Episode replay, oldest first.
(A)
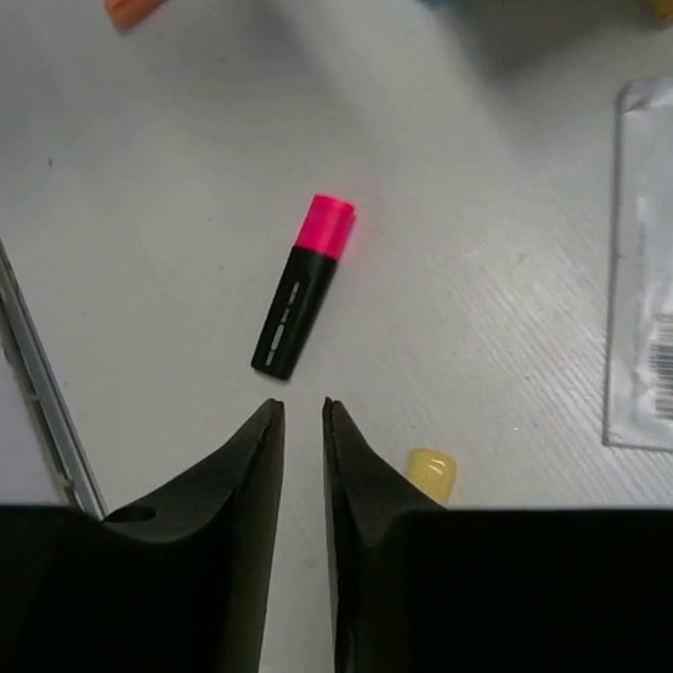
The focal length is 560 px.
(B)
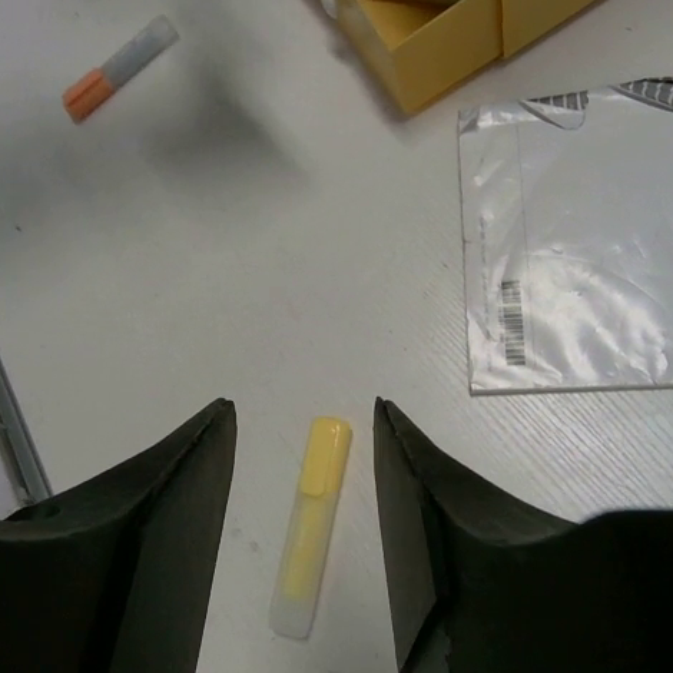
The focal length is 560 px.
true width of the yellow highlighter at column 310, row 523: 0.024 meters
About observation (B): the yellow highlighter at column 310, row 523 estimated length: 0.122 meters
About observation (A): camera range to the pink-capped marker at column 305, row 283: 0.310 meters
